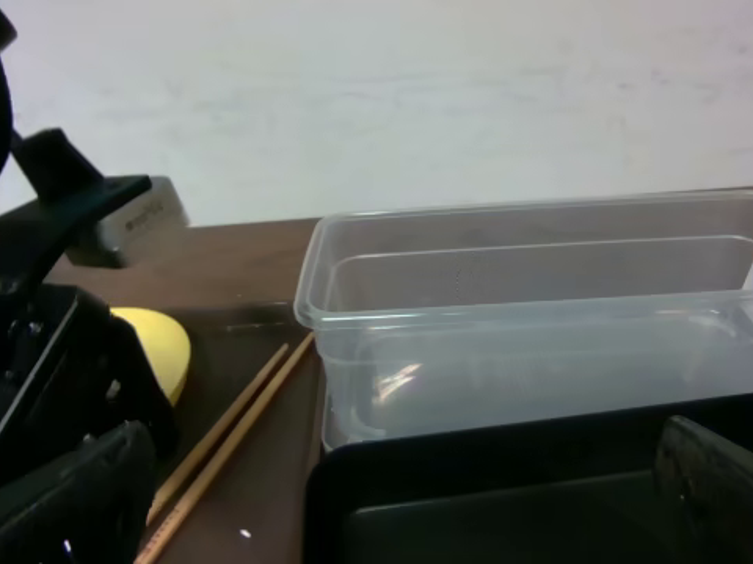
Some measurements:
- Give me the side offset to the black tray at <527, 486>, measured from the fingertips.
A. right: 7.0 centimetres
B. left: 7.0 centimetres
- A
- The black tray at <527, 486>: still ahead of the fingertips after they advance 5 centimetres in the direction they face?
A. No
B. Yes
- B
